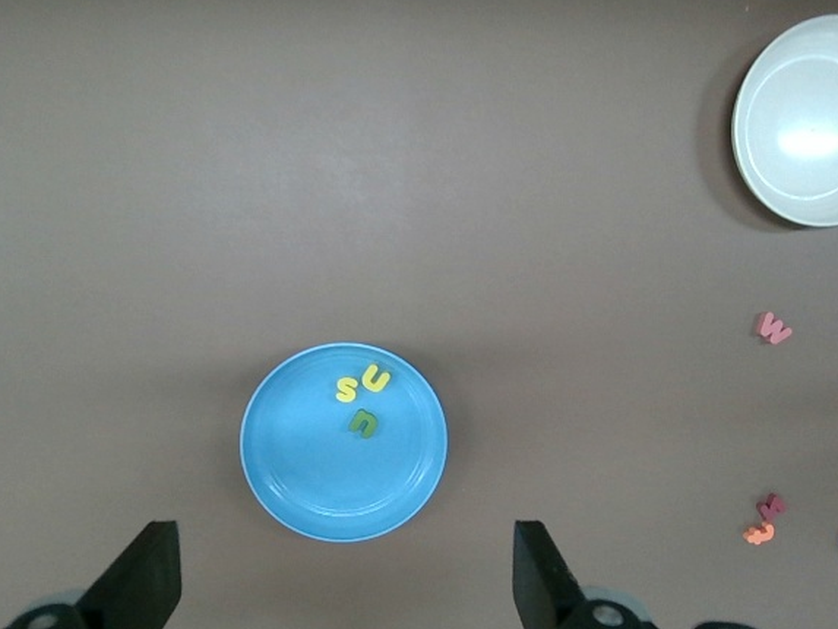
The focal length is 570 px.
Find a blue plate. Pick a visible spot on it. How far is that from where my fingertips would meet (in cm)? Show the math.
Where the fingertips would meet: at (349, 532), depth ~ 16.4 cm
Blue plate: at (342, 432), depth ~ 56.0 cm
Ahead = object depth - fingertip depth = 56.0 - 16.4 = 39.6 cm
Right of the fingertips ~ -3.1 cm
Down from the fingertips ~ 5.0 cm
Total distance = sqrt(ahead**2 + right**2 + down**2) = sqrt(39.6**2 + (-3.1)**2 + 5.0**2) = 40.0 cm
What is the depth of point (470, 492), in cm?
58.4
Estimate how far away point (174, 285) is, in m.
0.536
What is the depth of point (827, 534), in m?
0.620
